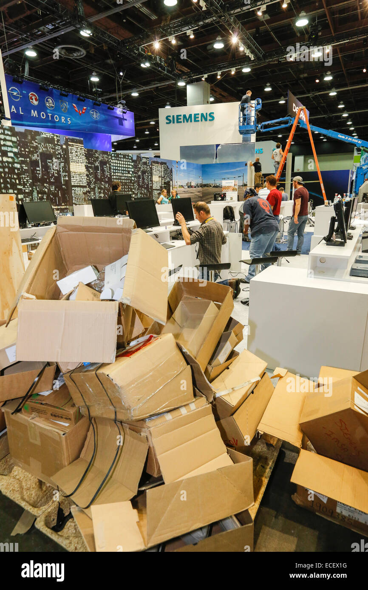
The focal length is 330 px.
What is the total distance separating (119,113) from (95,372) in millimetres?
11059

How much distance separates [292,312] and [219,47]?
6.68 m

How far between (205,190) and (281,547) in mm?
9005

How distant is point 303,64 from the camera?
859 centimetres

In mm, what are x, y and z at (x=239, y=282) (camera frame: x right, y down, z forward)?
(727, -169, 4258)

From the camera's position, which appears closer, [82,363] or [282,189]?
[82,363]

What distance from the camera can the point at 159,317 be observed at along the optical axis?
1392 mm

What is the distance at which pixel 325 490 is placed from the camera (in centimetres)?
136

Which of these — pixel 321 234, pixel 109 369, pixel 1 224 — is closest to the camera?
pixel 109 369

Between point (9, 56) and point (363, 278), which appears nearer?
point (363, 278)

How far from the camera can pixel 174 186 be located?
9469 millimetres

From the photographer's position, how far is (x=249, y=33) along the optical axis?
6.82 m

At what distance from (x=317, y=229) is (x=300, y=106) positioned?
261 cm

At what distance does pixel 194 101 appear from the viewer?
29.3 feet

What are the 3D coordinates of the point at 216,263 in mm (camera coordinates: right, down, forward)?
(359, -354, 3658)

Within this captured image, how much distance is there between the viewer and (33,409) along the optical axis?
162cm

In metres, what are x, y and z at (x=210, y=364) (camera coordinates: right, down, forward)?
(0.14, 0.37, 1.74)

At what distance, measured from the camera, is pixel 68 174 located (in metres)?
7.32

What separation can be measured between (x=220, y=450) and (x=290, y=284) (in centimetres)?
140

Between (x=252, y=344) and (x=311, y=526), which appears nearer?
(x=311, y=526)

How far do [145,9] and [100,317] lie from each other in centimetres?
703

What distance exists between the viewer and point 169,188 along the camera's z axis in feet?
38.0

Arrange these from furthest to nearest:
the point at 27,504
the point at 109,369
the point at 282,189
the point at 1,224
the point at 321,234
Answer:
the point at 282,189
the point at 321,234
the point at 1,224
the point at 27,504
the point at 109,369
